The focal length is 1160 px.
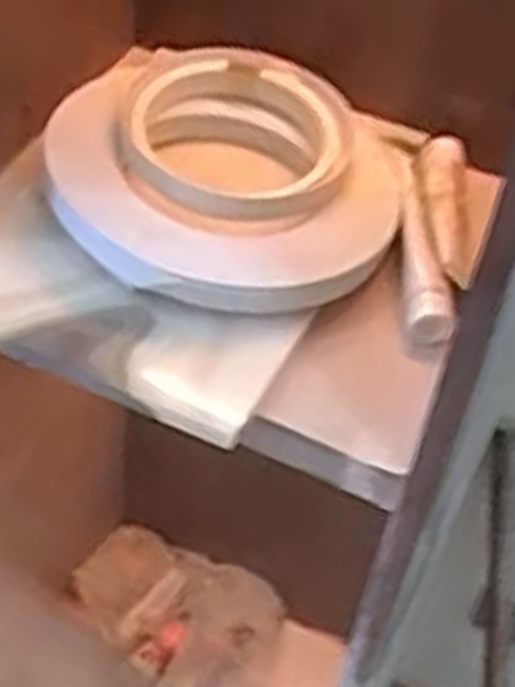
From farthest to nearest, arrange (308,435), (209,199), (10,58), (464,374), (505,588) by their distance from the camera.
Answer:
(505,588) → (10,58) → (209,199) → (308,435) → (464,374)

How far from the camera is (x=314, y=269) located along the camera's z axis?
844 mm

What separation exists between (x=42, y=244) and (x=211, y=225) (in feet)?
0.42

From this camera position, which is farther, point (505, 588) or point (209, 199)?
point (505, 588)

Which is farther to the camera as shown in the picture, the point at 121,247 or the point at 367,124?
the point at 367,124

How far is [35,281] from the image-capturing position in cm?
85.1

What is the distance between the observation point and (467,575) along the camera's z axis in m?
1.32

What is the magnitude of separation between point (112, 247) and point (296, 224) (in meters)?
0.15

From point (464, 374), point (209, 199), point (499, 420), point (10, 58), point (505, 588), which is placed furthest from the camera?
point (505, 588)

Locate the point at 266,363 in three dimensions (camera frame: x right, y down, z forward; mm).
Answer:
(6, 14, 802)

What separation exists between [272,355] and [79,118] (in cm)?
25.3

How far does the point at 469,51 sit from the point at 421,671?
812 mm

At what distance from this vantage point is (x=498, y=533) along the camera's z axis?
49.63 inches

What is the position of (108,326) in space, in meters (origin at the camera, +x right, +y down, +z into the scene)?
(-0.105, -0.012, 0.816)

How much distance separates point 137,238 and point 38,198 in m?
0.10

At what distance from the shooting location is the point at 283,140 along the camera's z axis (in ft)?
3.15

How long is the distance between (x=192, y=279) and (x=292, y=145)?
0.19 meters

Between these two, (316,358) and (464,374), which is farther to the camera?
(316,358)

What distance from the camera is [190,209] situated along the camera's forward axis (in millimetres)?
858

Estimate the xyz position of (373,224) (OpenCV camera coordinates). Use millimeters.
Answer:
(86, -88, 893)

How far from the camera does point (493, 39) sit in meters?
0.91

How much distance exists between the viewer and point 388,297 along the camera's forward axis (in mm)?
872

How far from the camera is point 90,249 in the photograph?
2.749 ft
